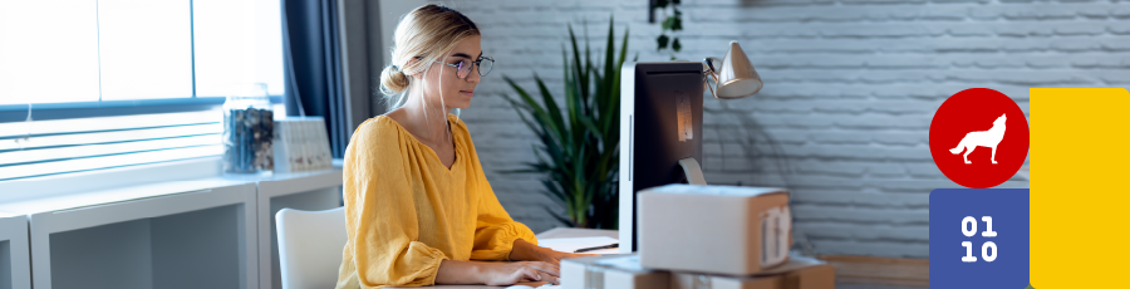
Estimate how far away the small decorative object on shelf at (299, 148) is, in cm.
277.7
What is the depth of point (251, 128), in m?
2.635
